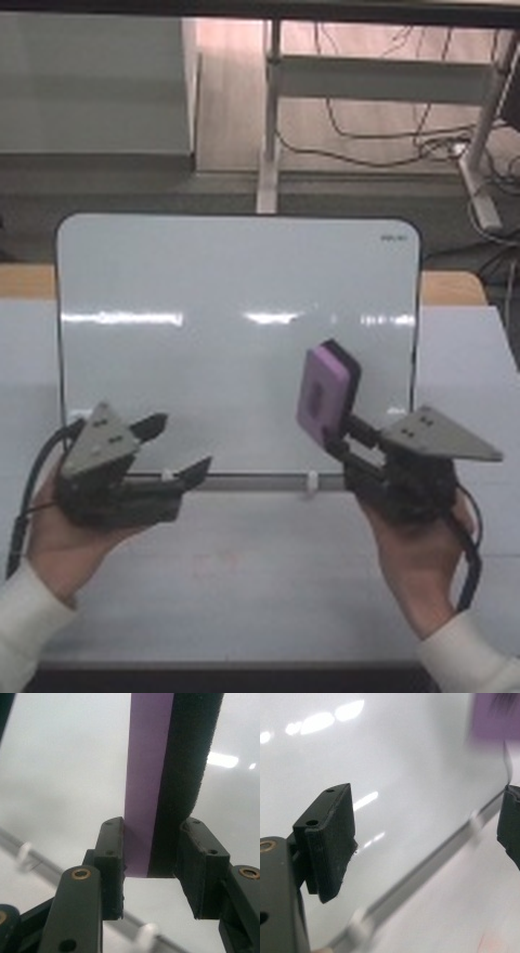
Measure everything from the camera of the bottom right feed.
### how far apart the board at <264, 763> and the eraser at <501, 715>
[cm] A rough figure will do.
18

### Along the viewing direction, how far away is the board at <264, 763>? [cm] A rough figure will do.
17

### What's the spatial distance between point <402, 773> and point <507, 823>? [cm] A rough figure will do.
15

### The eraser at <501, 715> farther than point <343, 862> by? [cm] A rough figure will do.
8

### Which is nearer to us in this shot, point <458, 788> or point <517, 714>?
point <517, 714>

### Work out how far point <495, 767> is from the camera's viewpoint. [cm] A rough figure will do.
31

